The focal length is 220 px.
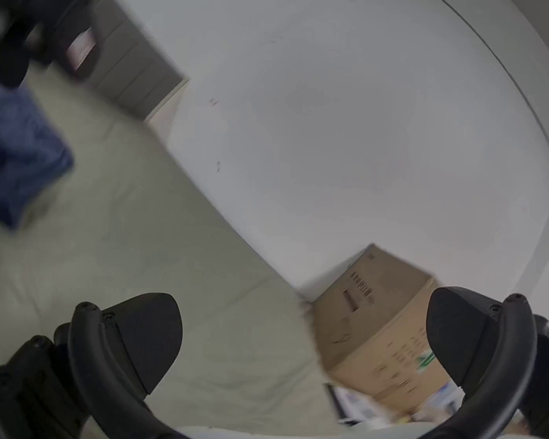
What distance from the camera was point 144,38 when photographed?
67.4 centimetres

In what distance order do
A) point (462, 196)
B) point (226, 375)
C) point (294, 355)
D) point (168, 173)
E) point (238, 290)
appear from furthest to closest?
point (462, 196)
point (168, 173)
point (238, 290)
point (294, 355)
point (226, 375)

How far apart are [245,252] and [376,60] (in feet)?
4.664

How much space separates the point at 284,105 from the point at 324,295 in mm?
1105

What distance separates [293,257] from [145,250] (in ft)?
2.815

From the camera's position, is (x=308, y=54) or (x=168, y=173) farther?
(x=308, y=54)

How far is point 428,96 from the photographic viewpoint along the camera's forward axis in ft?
3.506

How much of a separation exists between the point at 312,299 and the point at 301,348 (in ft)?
1.835

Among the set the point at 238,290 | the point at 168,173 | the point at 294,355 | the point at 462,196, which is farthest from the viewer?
the point at 462,196

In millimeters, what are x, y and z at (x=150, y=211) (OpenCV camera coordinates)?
(-379, -13, 618)

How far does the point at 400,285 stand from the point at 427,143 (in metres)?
0.961

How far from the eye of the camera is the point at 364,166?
1152 mm

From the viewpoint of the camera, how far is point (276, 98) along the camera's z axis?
115.8 centimetres

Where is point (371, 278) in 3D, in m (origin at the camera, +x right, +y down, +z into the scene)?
(0.422, 0.271, 0.904)

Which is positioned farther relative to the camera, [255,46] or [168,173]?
[255,46]

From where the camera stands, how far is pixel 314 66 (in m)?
1.121

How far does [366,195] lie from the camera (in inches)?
45.87

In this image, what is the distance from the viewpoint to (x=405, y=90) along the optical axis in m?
1.082

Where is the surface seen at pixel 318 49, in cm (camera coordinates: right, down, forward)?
(25.2, -107.1, 110.7)

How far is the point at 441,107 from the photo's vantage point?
106.5cm

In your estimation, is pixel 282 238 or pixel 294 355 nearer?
pixel 294 355

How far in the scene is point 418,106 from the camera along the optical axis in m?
1.083

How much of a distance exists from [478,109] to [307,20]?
1.452m
